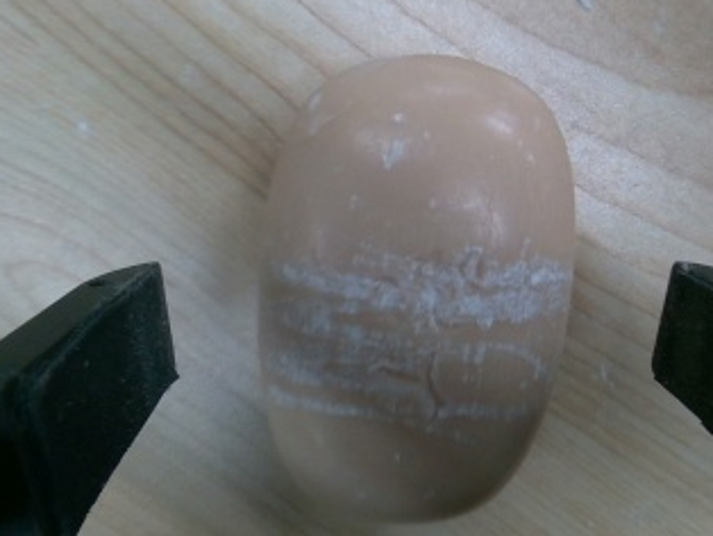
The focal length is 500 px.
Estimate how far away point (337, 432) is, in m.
0.07
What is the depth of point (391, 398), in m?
0.07
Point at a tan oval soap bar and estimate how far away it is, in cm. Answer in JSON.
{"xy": [416, 264], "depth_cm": 6.5}
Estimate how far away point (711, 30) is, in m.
0.10
